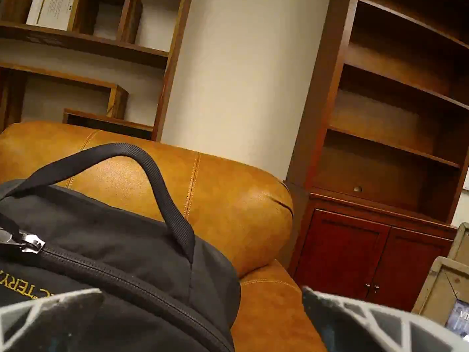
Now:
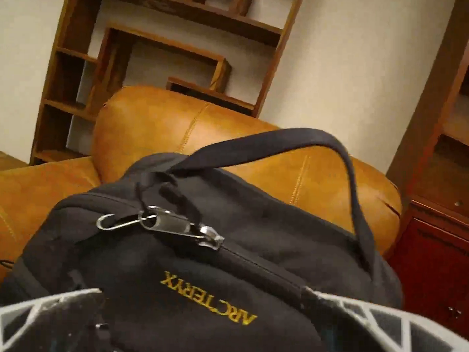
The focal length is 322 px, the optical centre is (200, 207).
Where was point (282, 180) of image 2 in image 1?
[175, 194]
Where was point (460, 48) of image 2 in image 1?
[335, 48]
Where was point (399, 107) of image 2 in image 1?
[289, 111]
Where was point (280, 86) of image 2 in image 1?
[177, 106]
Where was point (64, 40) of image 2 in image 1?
out of view
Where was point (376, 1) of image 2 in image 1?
[254, 16]
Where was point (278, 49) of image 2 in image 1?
[168, 71]
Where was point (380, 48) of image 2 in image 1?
[263, 59]
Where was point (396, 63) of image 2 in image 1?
[279, 71]
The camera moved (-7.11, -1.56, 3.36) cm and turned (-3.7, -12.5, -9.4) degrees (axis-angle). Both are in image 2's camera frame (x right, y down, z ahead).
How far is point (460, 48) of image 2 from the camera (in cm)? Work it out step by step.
Match in image 1: (335, 48)
Lens distortion: too large to triangulate
Estimated depth ~ 122.1 cm
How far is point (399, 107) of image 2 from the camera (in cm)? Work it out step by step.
Match in image 1: (289, 111)
Lens distortion: too large to triangulate
Estimated depth ~ 155.7 cm
